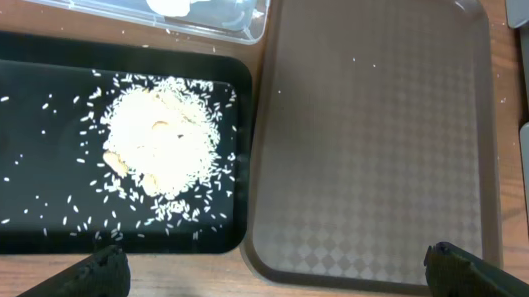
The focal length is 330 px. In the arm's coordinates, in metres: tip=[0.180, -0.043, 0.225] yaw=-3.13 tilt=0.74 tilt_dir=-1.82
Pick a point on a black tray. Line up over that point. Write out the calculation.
Black tray: pixel (27, 66)
Spot straight below the gripper: (217, 239)
Offset right in the picture ≈ -0.192 m
Offset up in the picture ≈ 0.160 m
Picture right, in the arm's axes = (cos(yaw), sin(yaw)) = (cos(-3.13), sin(-3.13)) = (-1.000, -0.012)
Picture up, in the arm's axes = (-sin(yaw), cos(yaw)) = (0.012, -1.000)
Move = offset right × picture right + offset up × picture up = -0.192 × (-1.000, -0.012) + 0.160 × (0.012, -1.000) = (0.194, -0.158) m
New position = tip + move = (0.180, -0.043) + (0.194, -0.158) = (0.374, -0.201) m
Distance to move = √(0.194² + (-0.158)²) = 0.250 m
Already lined up (within 0.02 m)? 0.250 ≥ 0.02, so no
